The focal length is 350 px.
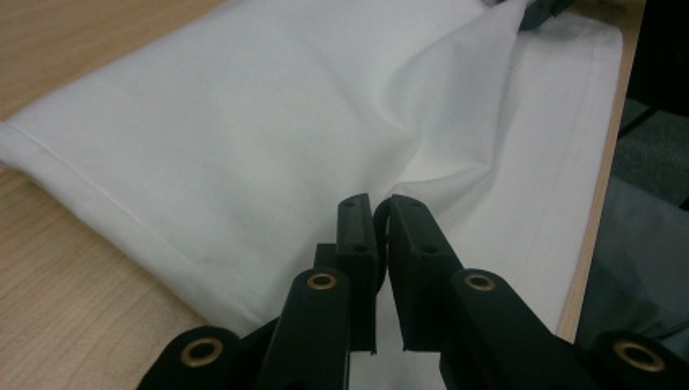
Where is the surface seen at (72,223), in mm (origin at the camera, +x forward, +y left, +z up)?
(133, 104, -11)

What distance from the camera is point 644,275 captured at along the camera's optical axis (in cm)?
29.0

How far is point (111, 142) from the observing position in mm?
151

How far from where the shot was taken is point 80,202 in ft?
0.440

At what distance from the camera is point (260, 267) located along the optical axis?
117mm

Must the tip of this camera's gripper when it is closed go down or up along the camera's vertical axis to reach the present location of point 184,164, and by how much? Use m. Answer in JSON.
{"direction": "up", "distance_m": 0.020}

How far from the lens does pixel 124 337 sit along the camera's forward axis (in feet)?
0.370

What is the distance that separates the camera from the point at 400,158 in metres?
0.173

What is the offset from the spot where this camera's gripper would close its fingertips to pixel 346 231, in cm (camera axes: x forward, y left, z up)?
(-2.7, 0.9, -0.1)

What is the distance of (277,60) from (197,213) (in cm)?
10.9

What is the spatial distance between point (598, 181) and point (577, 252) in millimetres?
52

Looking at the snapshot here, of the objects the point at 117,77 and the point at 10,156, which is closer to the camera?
the point at 10,156

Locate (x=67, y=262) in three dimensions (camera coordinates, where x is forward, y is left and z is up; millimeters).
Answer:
(124, 99, -24)

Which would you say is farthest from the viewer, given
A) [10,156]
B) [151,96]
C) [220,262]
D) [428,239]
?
[151,96]

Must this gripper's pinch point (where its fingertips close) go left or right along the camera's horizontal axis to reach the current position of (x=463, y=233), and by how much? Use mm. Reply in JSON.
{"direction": "right", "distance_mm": 42}

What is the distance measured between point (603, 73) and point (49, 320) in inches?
12.92

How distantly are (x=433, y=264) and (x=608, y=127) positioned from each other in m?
0.201

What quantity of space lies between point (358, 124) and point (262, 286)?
0.099 m

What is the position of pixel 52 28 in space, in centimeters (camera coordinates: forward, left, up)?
(20.2, 16.8, 9.6)

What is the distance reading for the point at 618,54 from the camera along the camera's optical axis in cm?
26.0

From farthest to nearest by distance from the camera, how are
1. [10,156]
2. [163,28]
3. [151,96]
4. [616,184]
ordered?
1. [616,184]
2. [163,28]
3. [151,96]
4. [10,156]

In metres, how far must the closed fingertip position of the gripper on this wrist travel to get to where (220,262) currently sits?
0.052

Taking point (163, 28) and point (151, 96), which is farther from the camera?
point (163, 28)

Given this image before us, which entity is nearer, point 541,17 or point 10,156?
point 10,156

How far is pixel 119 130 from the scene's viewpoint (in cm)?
15.8

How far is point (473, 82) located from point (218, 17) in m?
0.158

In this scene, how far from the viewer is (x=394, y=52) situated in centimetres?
21.9
